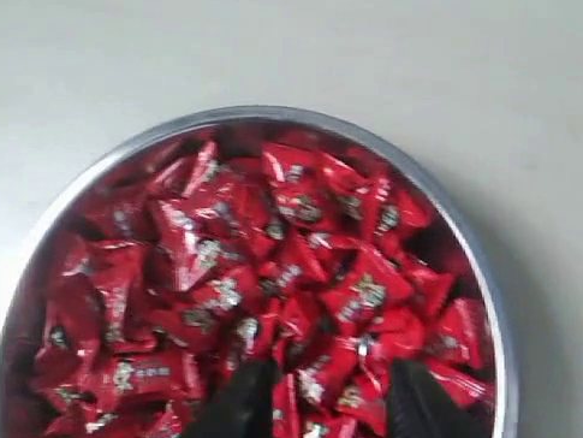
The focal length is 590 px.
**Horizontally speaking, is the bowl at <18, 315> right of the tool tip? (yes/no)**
no

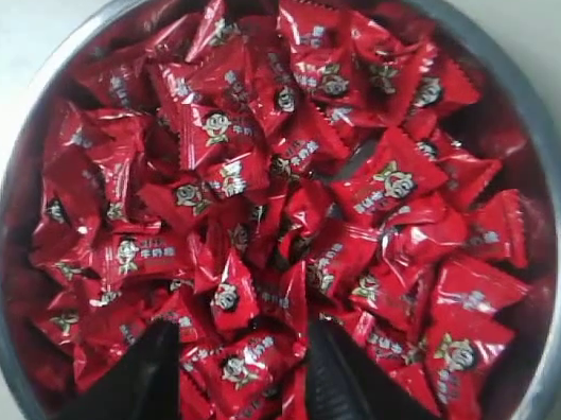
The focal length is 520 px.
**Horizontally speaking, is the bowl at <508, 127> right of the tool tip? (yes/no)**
yes

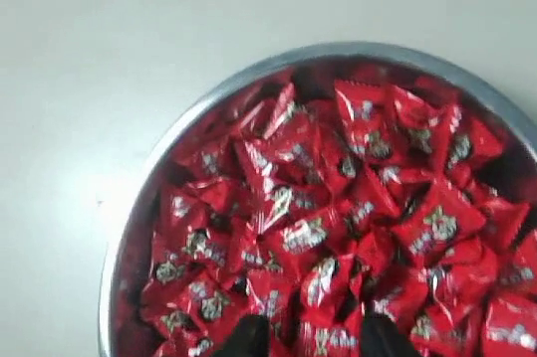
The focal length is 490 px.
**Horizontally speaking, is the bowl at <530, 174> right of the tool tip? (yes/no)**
yes

